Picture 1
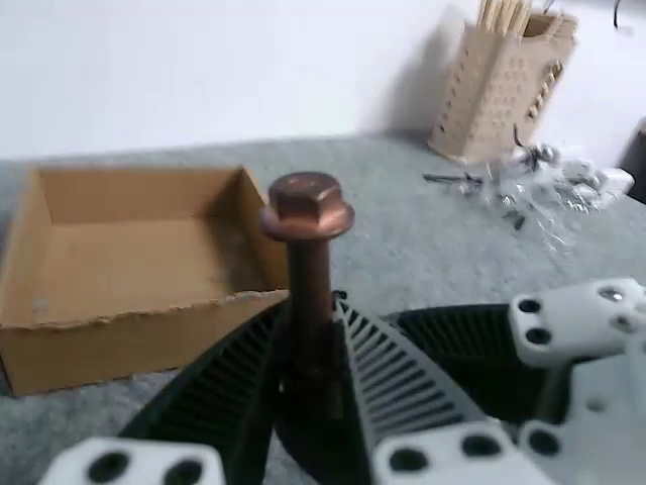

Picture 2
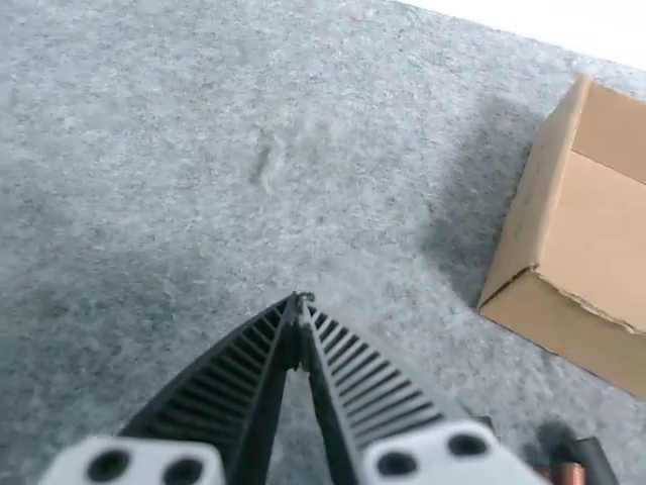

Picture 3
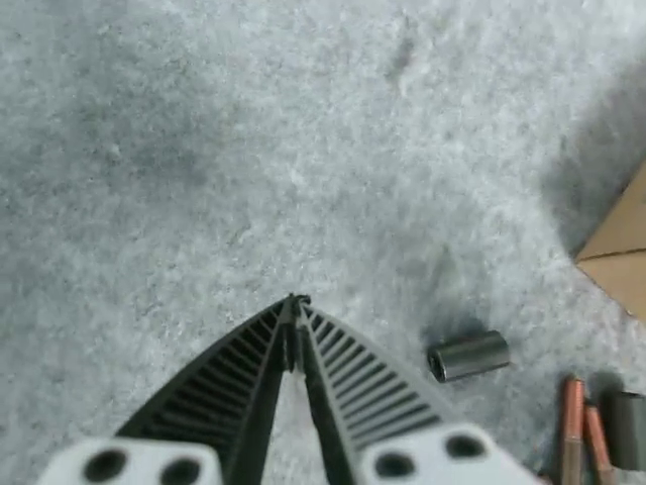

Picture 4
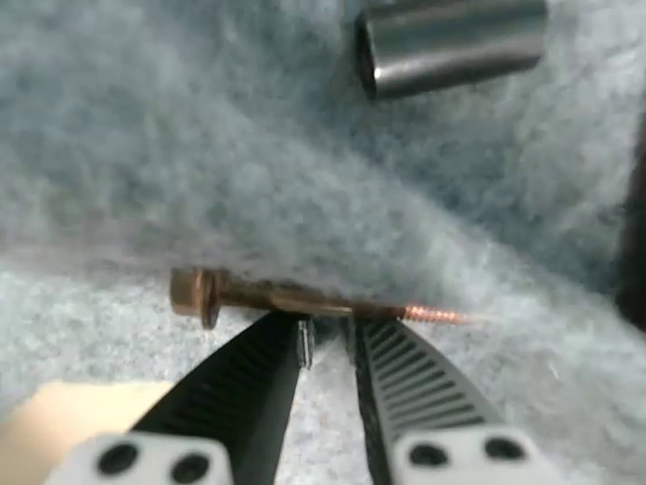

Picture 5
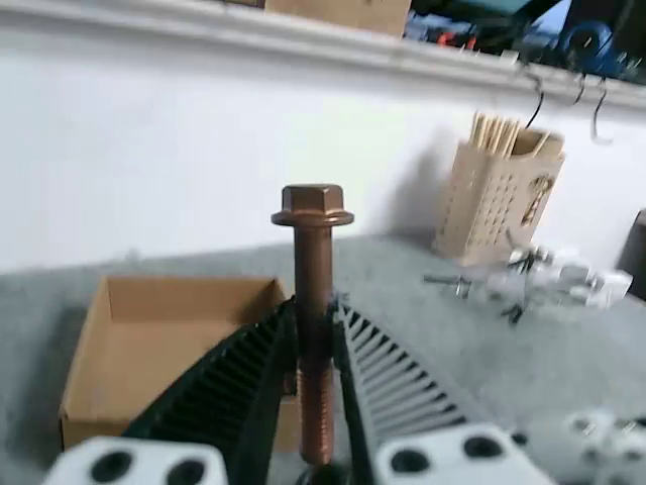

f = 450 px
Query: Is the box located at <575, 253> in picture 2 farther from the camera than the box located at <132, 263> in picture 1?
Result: No
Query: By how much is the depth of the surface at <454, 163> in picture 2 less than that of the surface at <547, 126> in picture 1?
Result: 21.9 in
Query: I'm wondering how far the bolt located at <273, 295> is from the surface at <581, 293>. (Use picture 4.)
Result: About 3.1 in
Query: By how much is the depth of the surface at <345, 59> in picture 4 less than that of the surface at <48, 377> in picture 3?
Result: 3.8 in
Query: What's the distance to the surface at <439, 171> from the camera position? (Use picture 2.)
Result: About 10.4 in
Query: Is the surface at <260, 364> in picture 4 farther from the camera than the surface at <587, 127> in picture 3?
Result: No
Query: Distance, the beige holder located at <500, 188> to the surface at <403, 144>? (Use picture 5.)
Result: About 5.9 in
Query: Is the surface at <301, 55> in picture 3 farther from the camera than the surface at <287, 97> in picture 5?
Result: No
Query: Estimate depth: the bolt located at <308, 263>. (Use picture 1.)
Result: About 4.3 in
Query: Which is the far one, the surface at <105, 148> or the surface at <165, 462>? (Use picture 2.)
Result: The surface at <105, 148>
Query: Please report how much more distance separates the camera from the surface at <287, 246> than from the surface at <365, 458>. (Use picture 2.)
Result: About 5.8 in
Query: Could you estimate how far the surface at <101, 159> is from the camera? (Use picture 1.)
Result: About 18.4 in
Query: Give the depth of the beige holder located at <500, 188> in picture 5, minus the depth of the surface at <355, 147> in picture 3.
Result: 15.6 in
